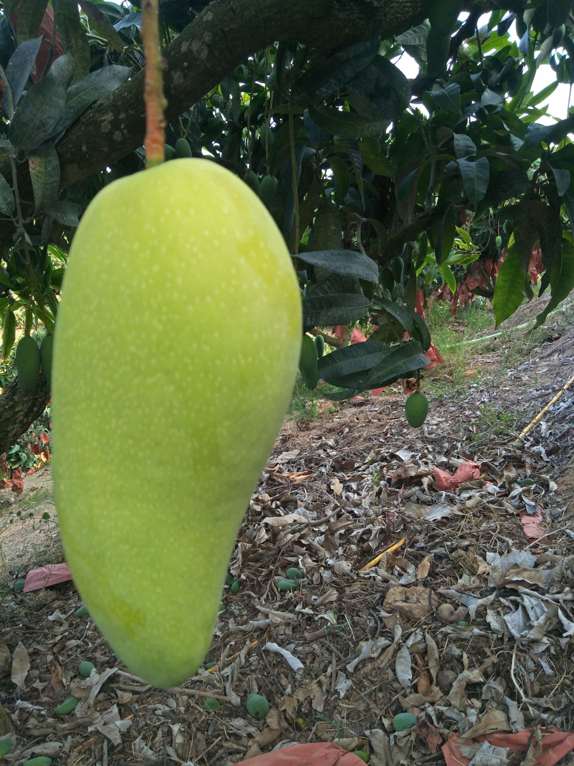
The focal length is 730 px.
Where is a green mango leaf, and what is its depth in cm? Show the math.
Location: (42, 106)
Endpoints: (18, 148), (70, 56)
Size in pixels = √((70 - 18)² + (148 - 56)²) = 106 px
Real size ≈ 15.5 cm
Distance = focal length · real size / size in pixels = 730 · 15.5 / 106 = 106.7 cm
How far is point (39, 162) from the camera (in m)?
1.102
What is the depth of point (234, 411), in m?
0.600
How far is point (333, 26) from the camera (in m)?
1.089
